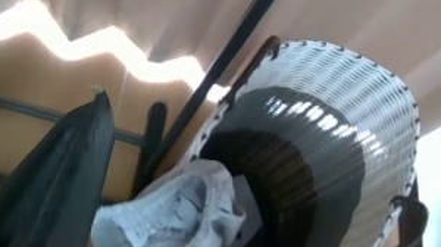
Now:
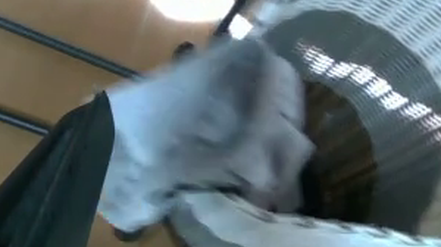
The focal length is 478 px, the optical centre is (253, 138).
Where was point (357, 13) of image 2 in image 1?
[288, 86]
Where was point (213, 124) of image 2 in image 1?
[180, 218]
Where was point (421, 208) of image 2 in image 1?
[343, 232]
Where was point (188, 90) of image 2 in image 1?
[161, 201]
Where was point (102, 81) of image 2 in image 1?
hidden
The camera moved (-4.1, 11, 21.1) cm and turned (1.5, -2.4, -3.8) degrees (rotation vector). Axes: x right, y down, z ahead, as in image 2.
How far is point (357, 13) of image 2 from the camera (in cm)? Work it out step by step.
In image 1: (288, 86)
Lens distortion: small
Without the rotation = (288, 86) rotated by (-1.5, 2.4, 3.8) degrees = (311, 102)
Disparity in y = 102 − 13 = 89 px
Pixels from centre = 102 − 138 = -36 px
Depth = (focal length × move down − pixels from centre × move ahead) / disparity = (478 × 11 − (-36) × 21.1) / 89 = (5258 − (-759.6)) / 89 = 6017.6 / 89 = 67.6 cm
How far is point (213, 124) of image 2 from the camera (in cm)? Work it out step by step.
In image 1: (180, 218)
Lens distortion: small
Without the rotation = (180, 218) rotated by (-1.5, 2.4, 3.8) degrees = (195, 226)
Disparity in y = 226 − 124 = 102 px
Pixels from centre = 226 − 138 = 88 px
Depth = (focal length × move down − pixels from centre × move ahead) / disparity = (478 × 11 − 88 × 21.1) / 102 = (5258 − 1856.8) / 102 = 3401.2 / 102 = 33.3 cm
